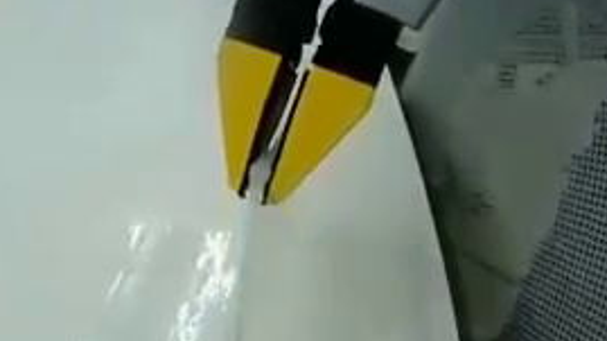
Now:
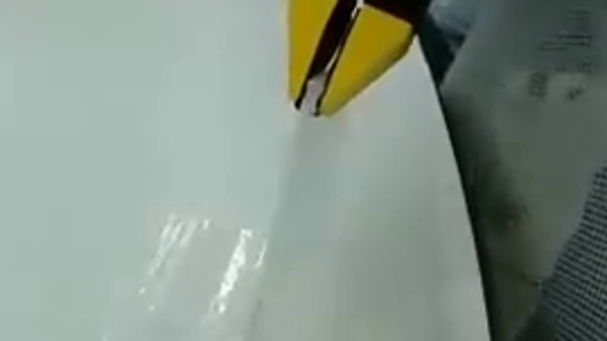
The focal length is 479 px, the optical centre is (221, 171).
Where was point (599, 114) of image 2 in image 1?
[570, 106]
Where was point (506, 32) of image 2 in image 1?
[467, 25]
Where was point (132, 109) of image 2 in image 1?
[88, 122]
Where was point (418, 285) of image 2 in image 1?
[386, 290]
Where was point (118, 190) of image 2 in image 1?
[78, 207]
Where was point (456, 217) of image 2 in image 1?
[423, 218]
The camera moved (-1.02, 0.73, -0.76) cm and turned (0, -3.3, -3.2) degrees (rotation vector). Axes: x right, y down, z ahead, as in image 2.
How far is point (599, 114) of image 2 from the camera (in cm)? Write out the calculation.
Match in image 1: (570, 106)
Lens distortion: too large to triangulate
Depth by eye: about 20.4 cm
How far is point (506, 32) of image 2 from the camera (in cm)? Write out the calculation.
Match in image 1: (467, 25)
Lens distortion: too large to triangulate
Depth by eye: about 27.9 cm
